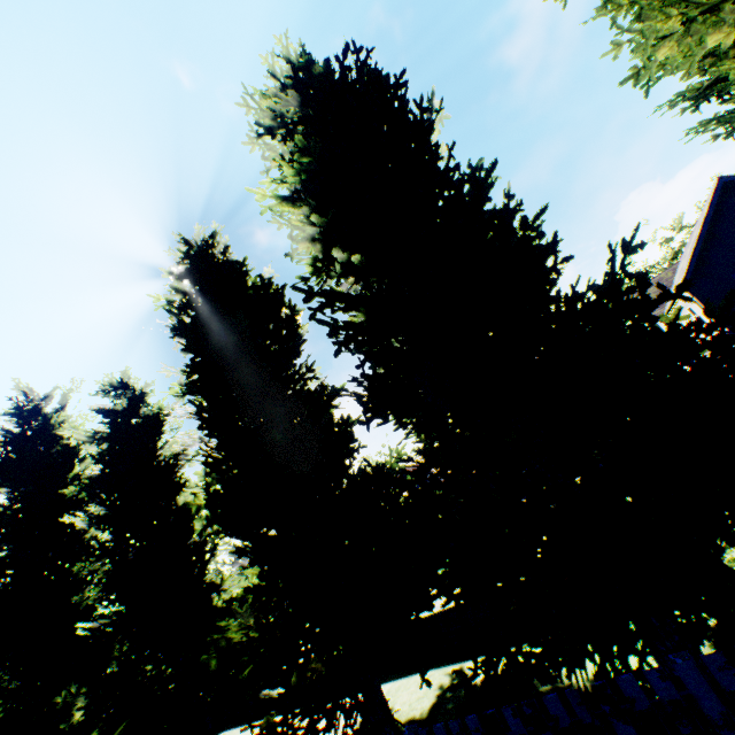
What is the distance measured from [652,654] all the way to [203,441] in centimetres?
847

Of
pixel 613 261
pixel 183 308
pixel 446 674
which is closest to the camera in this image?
pixel 613 261

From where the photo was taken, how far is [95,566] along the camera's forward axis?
9.41 metres

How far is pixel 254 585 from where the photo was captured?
560cm

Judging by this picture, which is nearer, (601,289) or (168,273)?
(601,289)

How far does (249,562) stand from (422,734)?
9.62 ft

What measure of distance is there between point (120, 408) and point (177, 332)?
4.08m

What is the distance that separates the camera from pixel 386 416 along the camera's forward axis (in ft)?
18.4

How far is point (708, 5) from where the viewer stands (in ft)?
16.1

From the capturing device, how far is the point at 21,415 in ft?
45.9

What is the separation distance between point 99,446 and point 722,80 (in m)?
15.9

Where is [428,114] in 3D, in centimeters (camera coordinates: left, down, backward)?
(-116, -480, -696)

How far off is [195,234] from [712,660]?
12.1 m

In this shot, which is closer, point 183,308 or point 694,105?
point 694,105

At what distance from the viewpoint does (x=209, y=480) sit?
832cm

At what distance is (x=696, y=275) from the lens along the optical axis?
23.0 meters

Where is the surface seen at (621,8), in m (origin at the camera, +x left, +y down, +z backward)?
(-3.90, -5.50, -5.63)

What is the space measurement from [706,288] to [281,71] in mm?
27218

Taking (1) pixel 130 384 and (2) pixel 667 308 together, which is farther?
(2) pixel 667 308

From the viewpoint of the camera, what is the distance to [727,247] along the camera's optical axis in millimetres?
22312

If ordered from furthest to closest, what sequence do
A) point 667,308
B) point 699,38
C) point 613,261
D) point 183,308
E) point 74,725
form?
point 667,308 → point 74,725 → point 183,308 → point 699,38 → point 613,261

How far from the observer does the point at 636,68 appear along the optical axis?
695cm

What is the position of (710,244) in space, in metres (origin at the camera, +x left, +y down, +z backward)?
(-21.24, -7.65, -22.77)
